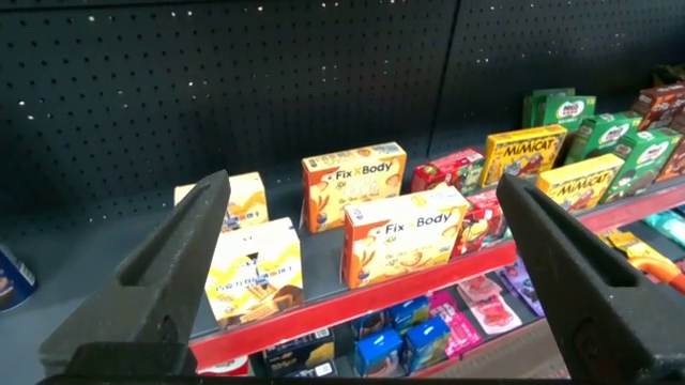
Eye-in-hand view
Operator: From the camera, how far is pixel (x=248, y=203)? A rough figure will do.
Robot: It's 47 centimetres away.
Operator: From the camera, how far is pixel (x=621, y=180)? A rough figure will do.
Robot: It's 68 centimetres away.
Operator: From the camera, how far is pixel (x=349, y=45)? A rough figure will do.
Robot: It's 60 centimetres away.
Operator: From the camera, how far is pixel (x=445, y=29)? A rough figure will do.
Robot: It's 65 centimetres away.
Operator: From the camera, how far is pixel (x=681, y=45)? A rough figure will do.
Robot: It's 93 centimetres away.
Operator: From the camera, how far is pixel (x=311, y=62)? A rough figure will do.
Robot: It's 60 centimetres away.
